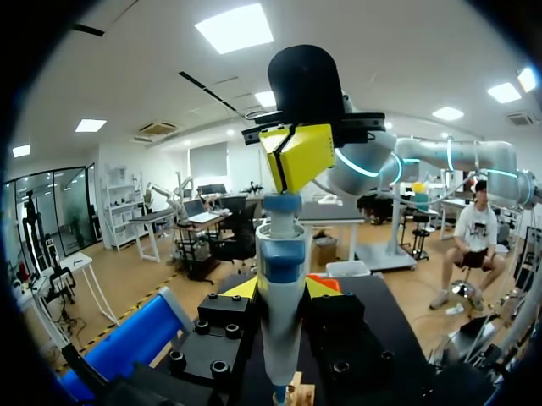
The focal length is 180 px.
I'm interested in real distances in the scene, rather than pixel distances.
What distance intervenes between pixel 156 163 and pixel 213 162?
6.253ft

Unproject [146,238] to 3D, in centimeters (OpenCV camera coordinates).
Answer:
(-342.2, 67.8, 365.6)

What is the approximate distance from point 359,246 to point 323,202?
2.968 ft

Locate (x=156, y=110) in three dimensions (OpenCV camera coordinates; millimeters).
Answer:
(-2146, -1767, 2209)

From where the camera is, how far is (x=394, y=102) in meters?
2.412

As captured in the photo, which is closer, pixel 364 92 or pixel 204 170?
pixel 364 92

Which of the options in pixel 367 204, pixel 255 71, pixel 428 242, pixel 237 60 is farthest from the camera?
pixel 367 204

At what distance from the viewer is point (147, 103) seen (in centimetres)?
186.5

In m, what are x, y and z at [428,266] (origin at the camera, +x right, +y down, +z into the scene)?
(2.071, 0.755, 1.772)

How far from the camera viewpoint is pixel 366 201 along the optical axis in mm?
4091

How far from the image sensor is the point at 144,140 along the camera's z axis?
3.253 m

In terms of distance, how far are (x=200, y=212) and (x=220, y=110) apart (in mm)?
2135

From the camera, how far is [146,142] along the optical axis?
148.03 inches

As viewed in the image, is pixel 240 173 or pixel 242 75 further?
pixel 240 173

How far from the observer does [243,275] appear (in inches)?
31.08

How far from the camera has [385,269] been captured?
1863 millimetres

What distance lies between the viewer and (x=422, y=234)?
6.453 feet

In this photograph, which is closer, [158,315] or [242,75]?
[158,315]

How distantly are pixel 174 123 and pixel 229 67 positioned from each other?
2313mm

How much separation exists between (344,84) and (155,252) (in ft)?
13.276

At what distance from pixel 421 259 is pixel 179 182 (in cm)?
406.5

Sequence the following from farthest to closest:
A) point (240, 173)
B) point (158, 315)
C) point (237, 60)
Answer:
1. point (240, 173)
2. point (237, 60)
3. point (158, 315)

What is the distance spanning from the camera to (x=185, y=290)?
5.856 ft
